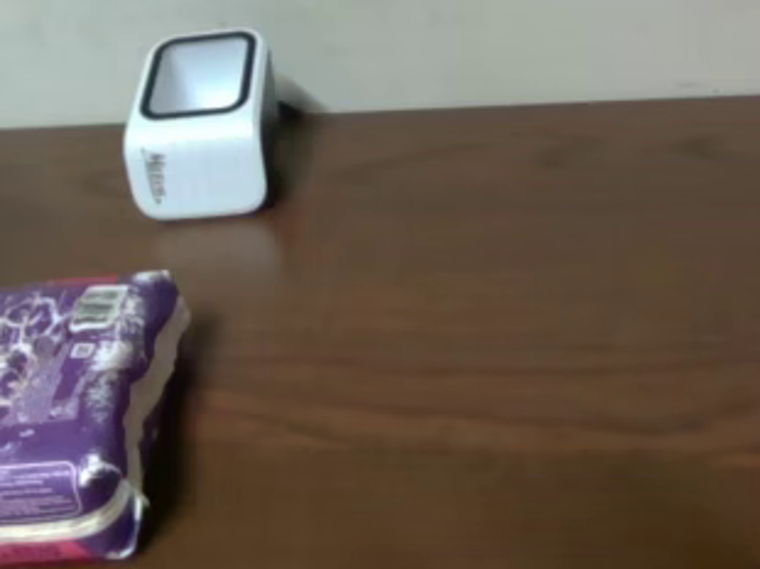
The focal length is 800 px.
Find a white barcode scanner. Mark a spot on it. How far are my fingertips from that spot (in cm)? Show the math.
Where the fingertips would meet: at (344, 517), depth ≈ 9.5 cm
White barcode scanner: at (202, 116), depth ≈ 49.4 cm
Forward = object depth - fingertip depth = 49.4 - 9.5 = 39.9 cm
Right of the fingertips ≈ -8.9 cm
Down from the fingertips ≈ -10.2 cm
Distance = sqrt(forward^2 + right^2 + down^2) = sqrt(39.9^2 + (-8.9)^2 + (-10.2)^2) = 42.1 cm
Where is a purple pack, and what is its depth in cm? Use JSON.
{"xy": [6, 388], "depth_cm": 29.8}
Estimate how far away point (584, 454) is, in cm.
31.0
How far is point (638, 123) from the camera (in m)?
0.551
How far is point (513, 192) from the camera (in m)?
0.494
